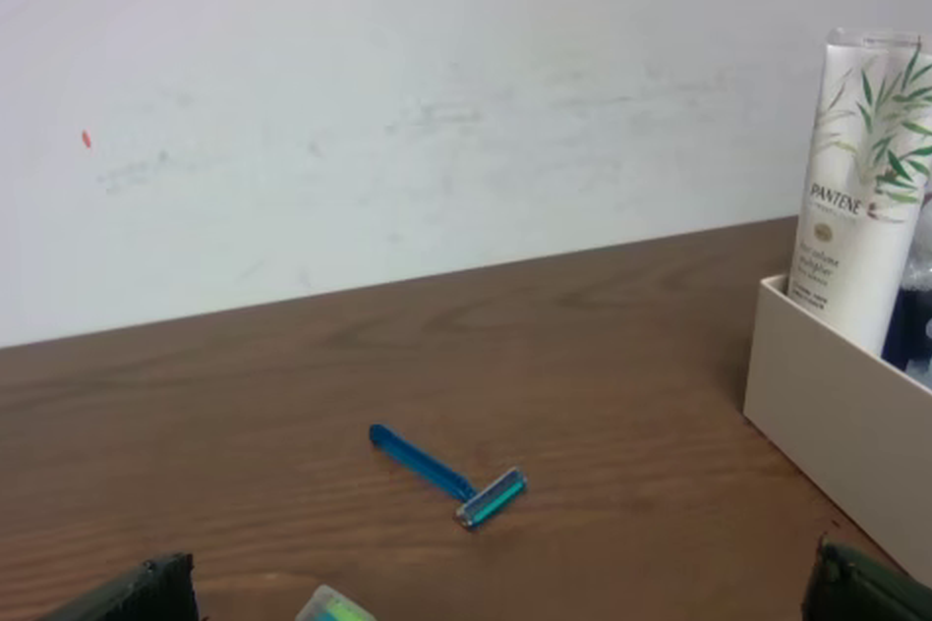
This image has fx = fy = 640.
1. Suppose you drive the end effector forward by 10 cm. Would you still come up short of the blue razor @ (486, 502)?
Yes
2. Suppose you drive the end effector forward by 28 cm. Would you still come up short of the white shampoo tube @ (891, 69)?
No
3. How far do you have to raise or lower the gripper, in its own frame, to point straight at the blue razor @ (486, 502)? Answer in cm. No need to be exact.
Down by 15 cm
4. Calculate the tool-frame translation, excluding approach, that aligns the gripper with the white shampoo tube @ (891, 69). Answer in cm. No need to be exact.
Right by 17 cm, up by 6 cm
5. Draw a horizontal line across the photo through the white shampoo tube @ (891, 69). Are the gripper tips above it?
No
